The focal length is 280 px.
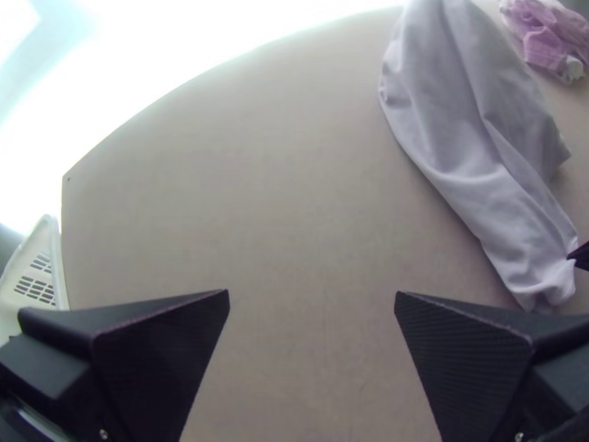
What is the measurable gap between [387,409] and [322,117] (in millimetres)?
323

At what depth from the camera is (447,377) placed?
2.52 inches

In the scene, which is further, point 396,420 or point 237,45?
point 237,45

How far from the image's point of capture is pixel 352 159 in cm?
29.8

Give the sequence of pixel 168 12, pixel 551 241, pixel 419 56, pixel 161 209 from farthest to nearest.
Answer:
pixel 168 12 → pixel 161 209 → pixel 419 56 → pixel 551 241

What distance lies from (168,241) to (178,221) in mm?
25

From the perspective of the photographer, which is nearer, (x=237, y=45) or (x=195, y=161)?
(x=195, y=161)

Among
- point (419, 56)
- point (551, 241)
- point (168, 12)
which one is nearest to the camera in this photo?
point (551, 241)

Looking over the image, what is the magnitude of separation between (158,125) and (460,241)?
43.0 cm

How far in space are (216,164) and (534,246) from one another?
1.158ft

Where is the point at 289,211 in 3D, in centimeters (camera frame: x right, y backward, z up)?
(-0.5, -28.7, 1.0)

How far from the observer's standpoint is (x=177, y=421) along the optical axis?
0.064 m

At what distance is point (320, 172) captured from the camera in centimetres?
29.8

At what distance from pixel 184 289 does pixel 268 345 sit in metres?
0.106

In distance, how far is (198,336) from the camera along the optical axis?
8.2 cm

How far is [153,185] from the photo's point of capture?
1.100 ft

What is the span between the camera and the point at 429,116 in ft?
0.844

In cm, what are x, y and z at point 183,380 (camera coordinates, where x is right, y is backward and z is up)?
(-3.4, -7.1, -4.8)

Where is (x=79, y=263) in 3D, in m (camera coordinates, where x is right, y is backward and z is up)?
(-0.310, -0.316, -0.059)

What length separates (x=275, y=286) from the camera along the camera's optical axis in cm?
26.0

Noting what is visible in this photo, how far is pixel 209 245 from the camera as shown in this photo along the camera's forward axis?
0.288 m

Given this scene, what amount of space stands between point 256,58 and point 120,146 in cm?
26.0
